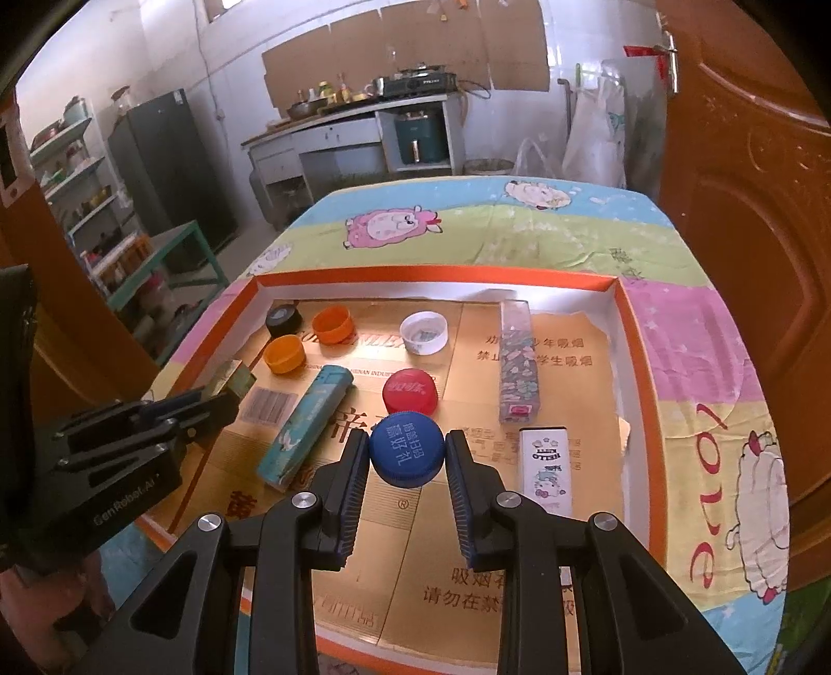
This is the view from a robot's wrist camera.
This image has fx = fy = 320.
To put the black cap at column 283, row 320 where the red cap at column 411, row 391 is, should it go right or left in the photo?
Answer:
right
Seen in the photo, is the white cartoon lighter at column 546, row 468 positioned left or right of the gold lighter at column 234, row 379?
Answer:
right
Keeping the black cap at column 283, row 320 where it is, which way must the white cap at column 425, row 333 be moved to reach it, right or left?
Answer:
left
The black cap at column 283, row 320 is fixed. To meet it, should the tray at column 642, row 374 go farther from the camera or closer to the camera? Reply with one of those two words.
Answer:
farther
